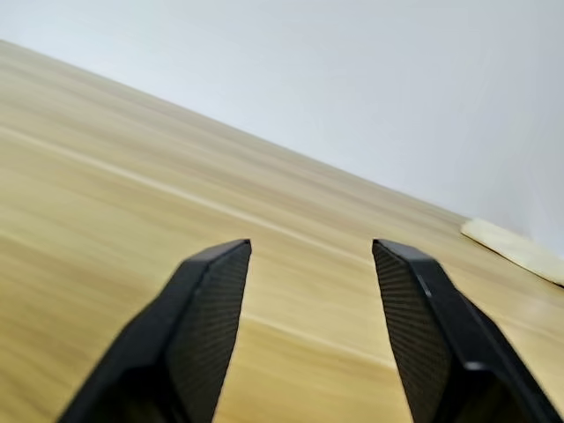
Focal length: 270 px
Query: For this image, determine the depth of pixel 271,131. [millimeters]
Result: It's about 515 mm away.
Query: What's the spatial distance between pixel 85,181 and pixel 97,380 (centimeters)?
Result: Approximately 23.4 cm.
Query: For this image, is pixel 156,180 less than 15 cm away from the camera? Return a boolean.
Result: False
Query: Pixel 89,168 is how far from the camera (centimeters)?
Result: It's 24.2 cm away.
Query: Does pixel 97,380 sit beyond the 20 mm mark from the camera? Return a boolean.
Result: True
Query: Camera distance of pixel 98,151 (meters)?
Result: Looks like 0.274 m.
